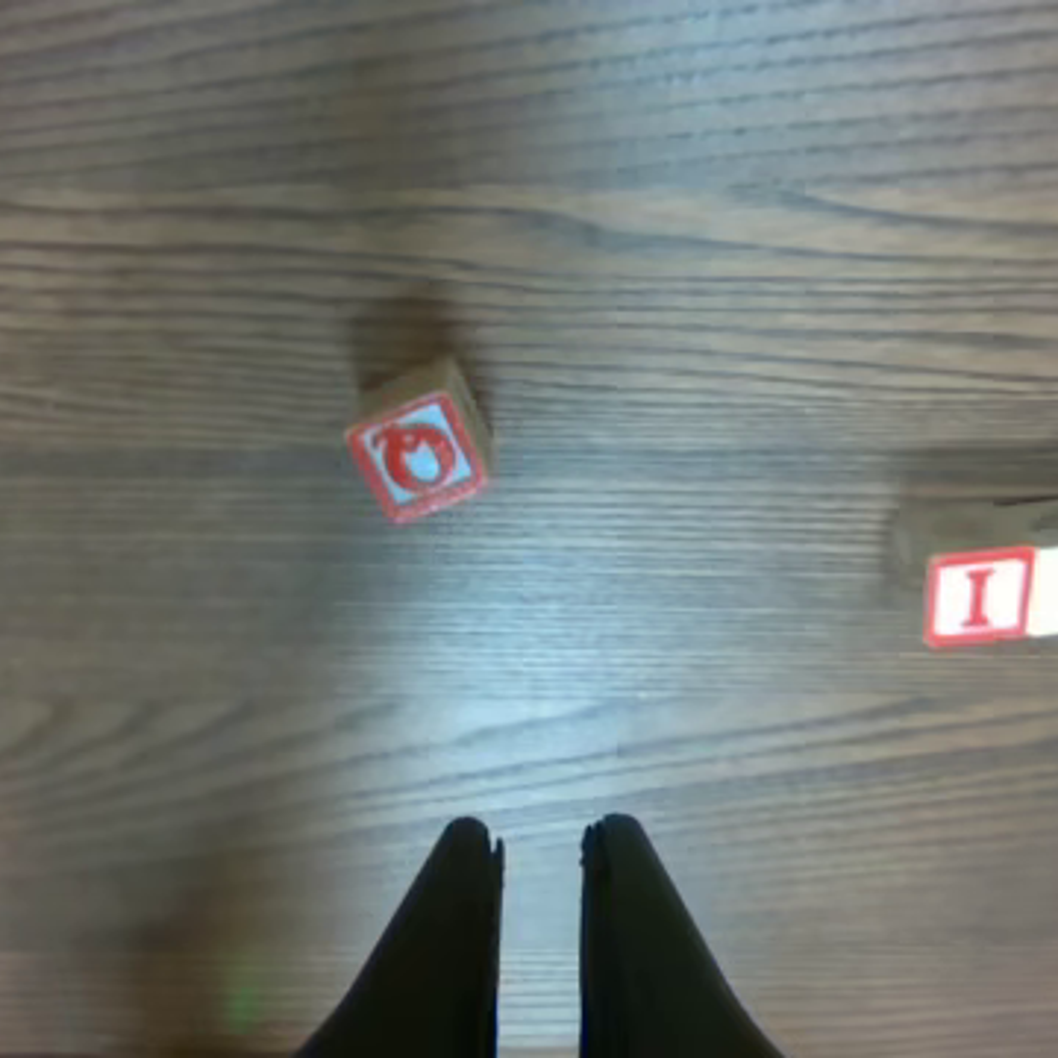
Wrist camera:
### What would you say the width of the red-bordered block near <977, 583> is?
2.9 cm

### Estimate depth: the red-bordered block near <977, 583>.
26.8 cm

